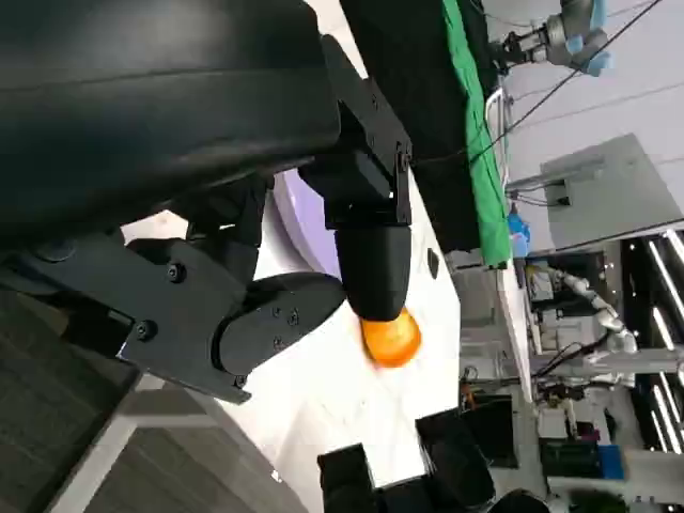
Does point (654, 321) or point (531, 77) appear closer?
point (531, 77)

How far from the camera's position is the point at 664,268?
4.25 meters

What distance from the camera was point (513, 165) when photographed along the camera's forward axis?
2.24 meters

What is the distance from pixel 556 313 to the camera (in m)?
2.95

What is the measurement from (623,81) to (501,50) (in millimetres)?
993

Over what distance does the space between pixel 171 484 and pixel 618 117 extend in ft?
7.64

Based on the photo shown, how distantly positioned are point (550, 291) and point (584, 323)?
47.6 centimetres

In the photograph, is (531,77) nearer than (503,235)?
No

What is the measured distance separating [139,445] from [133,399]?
0.420ft

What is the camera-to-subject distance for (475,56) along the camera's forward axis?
1.09 metres

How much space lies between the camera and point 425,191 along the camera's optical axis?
40.18 inches

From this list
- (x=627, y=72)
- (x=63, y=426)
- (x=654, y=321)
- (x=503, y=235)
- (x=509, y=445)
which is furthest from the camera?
(x=654, y=321)

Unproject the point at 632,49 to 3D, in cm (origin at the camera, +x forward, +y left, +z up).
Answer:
(179.8, -122.9, 90.6)

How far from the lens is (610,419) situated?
482.9cm

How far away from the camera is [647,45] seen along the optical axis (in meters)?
1.77

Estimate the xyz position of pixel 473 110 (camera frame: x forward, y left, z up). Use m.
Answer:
(0.906, -0.272, 0.320)

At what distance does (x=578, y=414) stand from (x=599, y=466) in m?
0.59

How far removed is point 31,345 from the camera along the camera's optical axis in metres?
0.84

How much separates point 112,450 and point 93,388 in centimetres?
14.5

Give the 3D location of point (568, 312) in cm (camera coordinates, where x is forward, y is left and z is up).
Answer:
(280.0, -147.3, -36.6)

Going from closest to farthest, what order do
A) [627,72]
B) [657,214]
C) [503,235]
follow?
[503,235], [657,214], [627,72]

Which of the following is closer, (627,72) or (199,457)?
(199,457)

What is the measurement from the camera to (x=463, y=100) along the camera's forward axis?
879 mm
